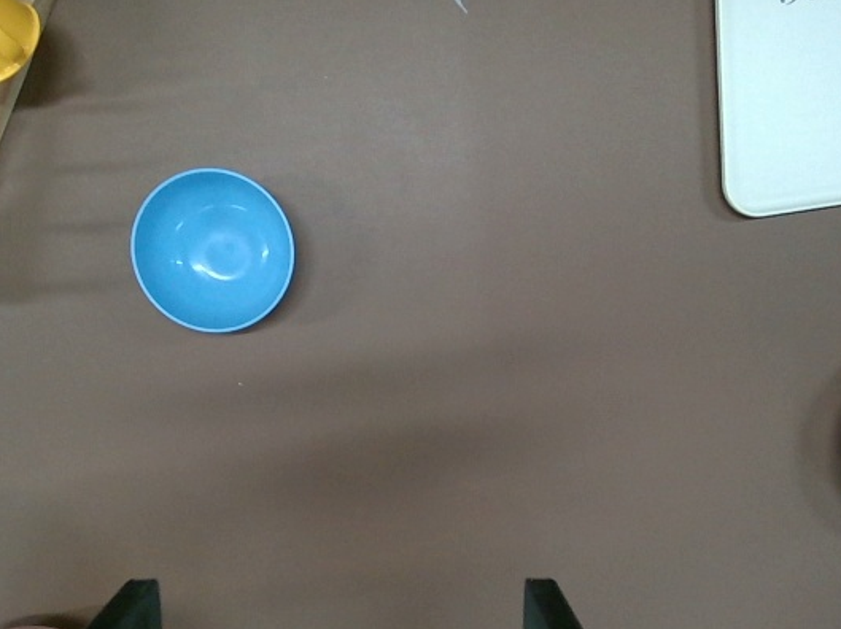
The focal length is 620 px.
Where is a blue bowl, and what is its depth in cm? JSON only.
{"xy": [210, 237], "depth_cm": 54.6}
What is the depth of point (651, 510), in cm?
62.2
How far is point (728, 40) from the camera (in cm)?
54.1
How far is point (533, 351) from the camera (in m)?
0.588
